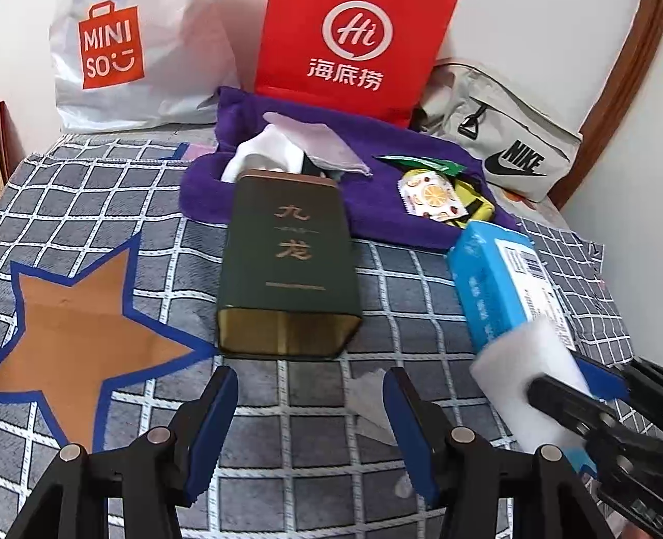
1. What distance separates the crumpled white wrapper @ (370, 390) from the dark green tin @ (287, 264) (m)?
about 0.103 m
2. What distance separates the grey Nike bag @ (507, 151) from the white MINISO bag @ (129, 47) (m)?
about 0.530 m
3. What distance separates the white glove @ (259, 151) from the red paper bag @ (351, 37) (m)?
about 0.215 m
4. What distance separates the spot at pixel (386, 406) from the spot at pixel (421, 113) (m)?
about 0.455 m
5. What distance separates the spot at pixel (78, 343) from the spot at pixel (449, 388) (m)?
about 0.272 m
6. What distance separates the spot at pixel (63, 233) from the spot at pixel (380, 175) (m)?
about 0.347 m
